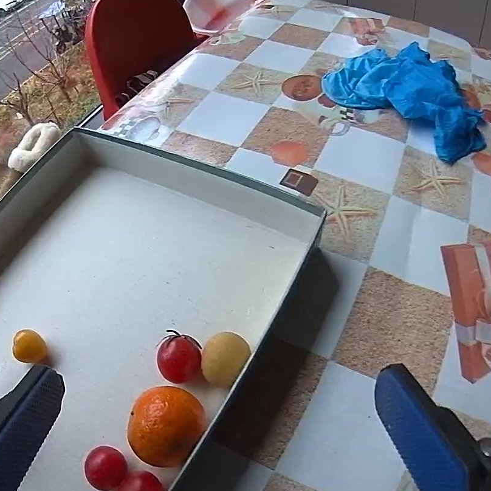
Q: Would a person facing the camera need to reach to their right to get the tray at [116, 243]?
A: yes
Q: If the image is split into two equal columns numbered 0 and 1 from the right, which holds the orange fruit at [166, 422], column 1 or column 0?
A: column 1
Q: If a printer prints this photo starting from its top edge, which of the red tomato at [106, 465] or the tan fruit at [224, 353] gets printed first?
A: the tan fruit
